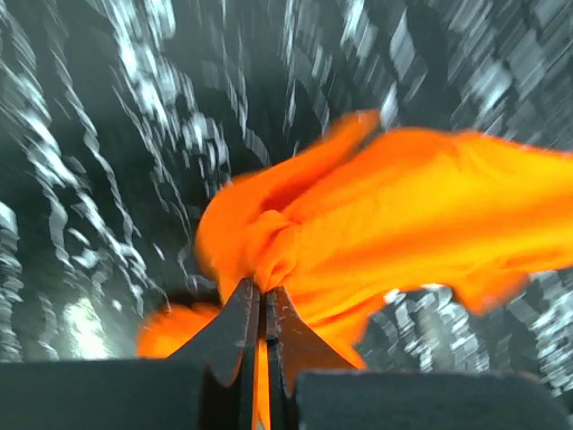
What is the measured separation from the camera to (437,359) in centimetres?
45.2

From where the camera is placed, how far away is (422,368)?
44.7cm

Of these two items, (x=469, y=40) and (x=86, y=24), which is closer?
(x=86, y=24)

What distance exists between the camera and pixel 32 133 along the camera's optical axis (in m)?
0.374

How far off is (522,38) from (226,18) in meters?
0.333

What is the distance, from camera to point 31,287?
0.364m

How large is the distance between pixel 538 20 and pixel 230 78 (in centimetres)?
36.4

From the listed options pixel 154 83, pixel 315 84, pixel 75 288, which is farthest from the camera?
pixel 315 84

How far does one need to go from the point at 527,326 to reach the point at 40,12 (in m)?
0.580

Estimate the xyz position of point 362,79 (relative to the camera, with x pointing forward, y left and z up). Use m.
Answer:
(0.454, -0.077, 0.138)

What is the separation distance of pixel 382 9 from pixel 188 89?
0.729 ft

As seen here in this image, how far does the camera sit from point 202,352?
0.085 metres

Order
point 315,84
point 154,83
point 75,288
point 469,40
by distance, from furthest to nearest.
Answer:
point 469,40 → point 315,84 → point 154,83 → point 75,288

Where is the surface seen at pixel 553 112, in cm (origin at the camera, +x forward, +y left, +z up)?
(50.9, -30.4, 11.7)

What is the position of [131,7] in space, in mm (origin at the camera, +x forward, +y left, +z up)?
(404, 144, 192)

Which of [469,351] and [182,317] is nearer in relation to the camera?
[182,317]

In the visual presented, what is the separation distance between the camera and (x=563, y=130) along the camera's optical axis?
0.511 meters

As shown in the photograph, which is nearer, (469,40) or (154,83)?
(154,83)

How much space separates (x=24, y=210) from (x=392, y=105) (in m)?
0.366

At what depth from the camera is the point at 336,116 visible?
1.458 ft

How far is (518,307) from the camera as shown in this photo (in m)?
0.480

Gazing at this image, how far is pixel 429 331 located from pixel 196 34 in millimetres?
376

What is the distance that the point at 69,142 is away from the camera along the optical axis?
38.1 cm
